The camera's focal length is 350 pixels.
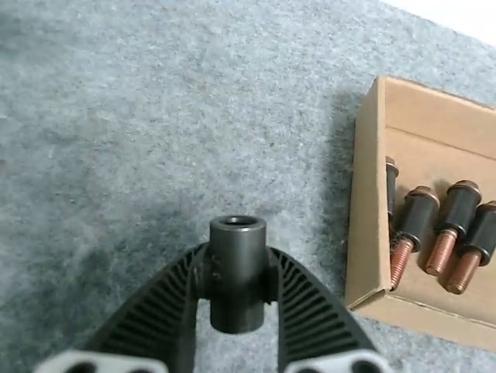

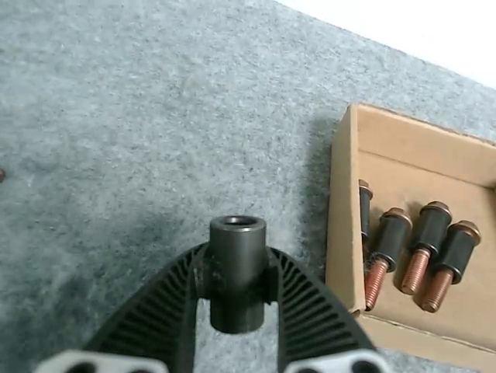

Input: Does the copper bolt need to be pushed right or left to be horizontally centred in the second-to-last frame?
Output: left
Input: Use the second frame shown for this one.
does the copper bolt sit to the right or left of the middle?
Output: right
